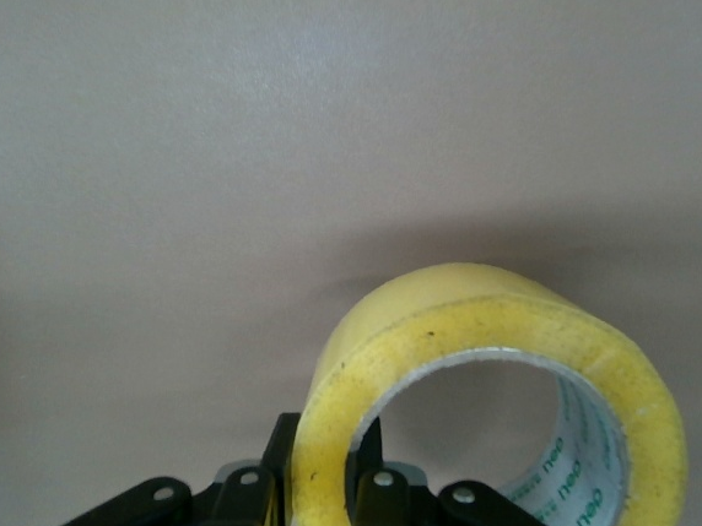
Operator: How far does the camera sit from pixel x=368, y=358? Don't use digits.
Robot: five inches
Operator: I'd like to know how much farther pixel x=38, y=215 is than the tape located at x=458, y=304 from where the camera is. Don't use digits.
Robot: four inches
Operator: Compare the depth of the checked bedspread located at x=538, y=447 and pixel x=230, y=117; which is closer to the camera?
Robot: not in view
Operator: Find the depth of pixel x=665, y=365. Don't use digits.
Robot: eight inches
